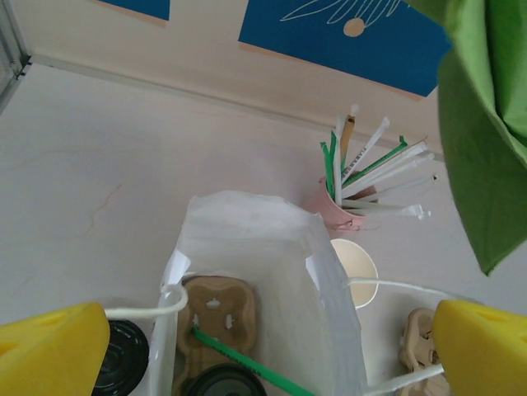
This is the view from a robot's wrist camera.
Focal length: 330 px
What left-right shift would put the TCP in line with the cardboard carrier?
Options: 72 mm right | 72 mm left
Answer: 72 mm left
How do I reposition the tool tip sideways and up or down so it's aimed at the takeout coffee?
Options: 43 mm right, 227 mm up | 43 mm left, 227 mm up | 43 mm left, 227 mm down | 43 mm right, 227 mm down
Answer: 43 mm left, 227 mm down
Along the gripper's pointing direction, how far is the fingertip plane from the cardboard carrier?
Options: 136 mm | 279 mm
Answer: 279 mm
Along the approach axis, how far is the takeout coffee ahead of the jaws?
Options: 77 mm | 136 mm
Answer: 136 mm
